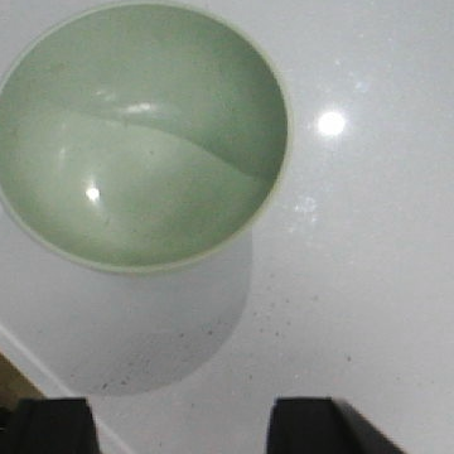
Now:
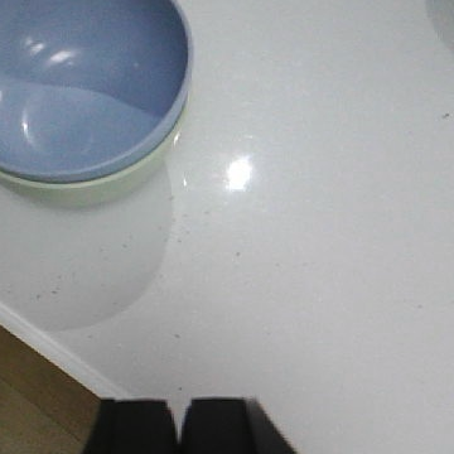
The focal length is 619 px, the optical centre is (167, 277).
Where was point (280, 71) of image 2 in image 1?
[415, 117]
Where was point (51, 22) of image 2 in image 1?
[135, 56]
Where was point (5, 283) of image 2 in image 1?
[61, 368]
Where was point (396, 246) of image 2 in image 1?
out of view
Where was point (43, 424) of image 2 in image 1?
hidden
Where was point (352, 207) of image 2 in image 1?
out of view
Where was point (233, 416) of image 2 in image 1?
on the gripper
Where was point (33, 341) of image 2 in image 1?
hidden
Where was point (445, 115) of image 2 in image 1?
out of view
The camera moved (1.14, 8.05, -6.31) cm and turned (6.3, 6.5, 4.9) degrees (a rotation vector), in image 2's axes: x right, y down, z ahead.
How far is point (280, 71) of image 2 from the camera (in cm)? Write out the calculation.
Same point in image 1: (415, 117)
Lens distortion: small
With the camera's turn undone = (415, 117) rotated by (-6.3, -6.5, -4.9) degrees = (321, 176)
Disparity in y = 176 − 71 = 105 px
Pixels from centre = 176 − 277 = -101 px
Depth = (focal length × move down − pixels from centre × move ahead) / disparity = (619 × 8.05 − (-101) × (-6.31)) / 105 = (4982.95 − 637.31) / 105 = 4345.64 / 105 = 41.4 cm
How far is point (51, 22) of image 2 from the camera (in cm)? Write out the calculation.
Same point in image 1: (135, 56)
Lens distortion: small
With the camera's turn undone = (135, 56) rotated by (-6.3, -6.5, -4.9) degrees = (50, 134)
Disparity in y = 134 − 22 = 112 px
Pixels from centre = 134 − 277 = -143 px
Depth = (focal length × move down − pixels from centre × move ahead) / disparity = (619 × 8.05 − (-143) × (-6.31)) / 112 = (4982.95 − 902.33) / 112 = 4080.62 / 112 = 36.4 cm
